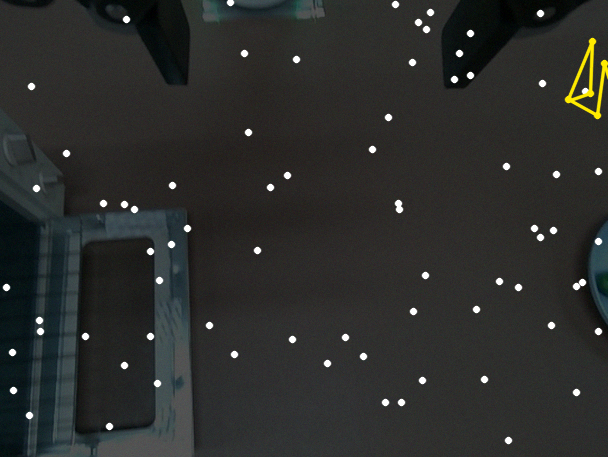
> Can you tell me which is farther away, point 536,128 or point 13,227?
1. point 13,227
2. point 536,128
2.
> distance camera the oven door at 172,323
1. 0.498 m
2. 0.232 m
1.
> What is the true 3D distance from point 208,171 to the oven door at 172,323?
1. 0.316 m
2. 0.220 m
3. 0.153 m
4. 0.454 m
2.
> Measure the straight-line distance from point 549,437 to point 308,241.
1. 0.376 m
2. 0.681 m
1.
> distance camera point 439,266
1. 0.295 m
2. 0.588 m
2.
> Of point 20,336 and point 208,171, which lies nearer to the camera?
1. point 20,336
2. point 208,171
1.
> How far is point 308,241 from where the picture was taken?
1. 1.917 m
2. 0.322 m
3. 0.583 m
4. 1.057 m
3.
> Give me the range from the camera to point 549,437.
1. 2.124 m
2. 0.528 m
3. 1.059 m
2.
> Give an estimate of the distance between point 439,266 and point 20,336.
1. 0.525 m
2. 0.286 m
1.
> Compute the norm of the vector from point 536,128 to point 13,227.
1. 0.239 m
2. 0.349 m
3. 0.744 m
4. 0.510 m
3.
